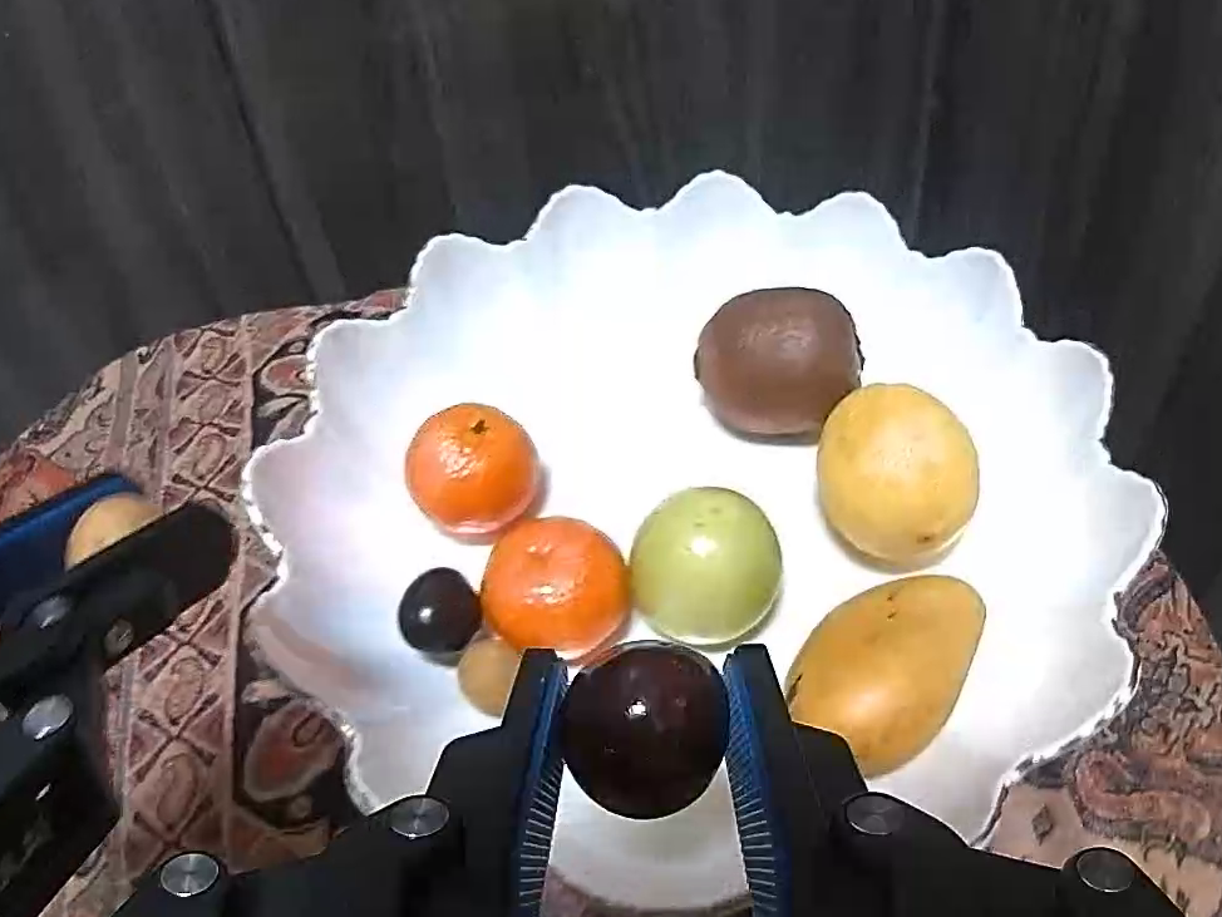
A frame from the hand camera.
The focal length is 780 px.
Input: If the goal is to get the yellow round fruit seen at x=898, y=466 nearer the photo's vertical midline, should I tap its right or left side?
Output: right
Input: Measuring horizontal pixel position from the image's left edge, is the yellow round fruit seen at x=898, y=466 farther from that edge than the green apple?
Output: yes
